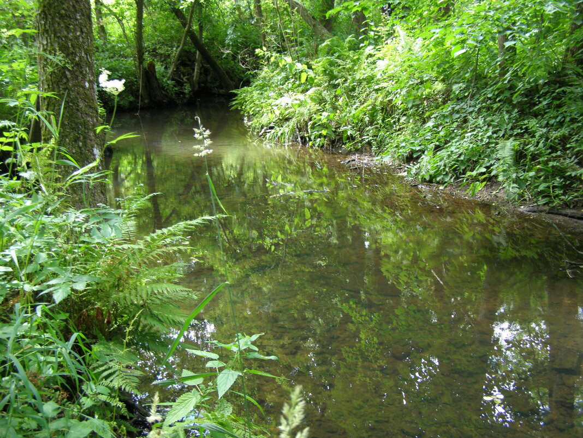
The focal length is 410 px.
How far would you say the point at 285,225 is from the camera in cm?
469

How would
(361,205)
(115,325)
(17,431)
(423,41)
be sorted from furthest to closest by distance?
1. (423,41)
2. (361,205)
3. (115,325)
4. (17,431)

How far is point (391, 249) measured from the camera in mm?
3928

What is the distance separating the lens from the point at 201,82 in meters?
20.2

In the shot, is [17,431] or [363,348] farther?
[363,348]

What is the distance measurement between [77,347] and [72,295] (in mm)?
284

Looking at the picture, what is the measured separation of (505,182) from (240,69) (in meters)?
17.6

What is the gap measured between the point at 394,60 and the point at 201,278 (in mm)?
5871

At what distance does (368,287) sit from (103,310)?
6.51ft

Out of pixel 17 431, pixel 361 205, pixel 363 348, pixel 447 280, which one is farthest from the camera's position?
pixel 361 205

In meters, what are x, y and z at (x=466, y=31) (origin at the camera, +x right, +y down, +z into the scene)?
(2.28, -2.44, 5.29)

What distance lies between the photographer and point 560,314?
110 inches

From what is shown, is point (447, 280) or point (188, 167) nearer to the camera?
point (447, 280)

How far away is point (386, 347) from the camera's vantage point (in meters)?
2.56

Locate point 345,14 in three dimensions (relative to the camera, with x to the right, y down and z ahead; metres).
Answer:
(1.70, -6.47, 12.84)

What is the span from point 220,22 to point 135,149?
13175 mm

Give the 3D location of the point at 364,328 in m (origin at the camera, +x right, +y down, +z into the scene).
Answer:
(0.49, 0.74, 2.74)

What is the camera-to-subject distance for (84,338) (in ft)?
5.89

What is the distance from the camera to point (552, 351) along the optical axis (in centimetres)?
245

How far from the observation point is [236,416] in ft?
6.17

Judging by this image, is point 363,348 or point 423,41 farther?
point 423,41

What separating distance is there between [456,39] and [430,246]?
3.10 m

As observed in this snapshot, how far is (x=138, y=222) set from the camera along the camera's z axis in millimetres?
4789
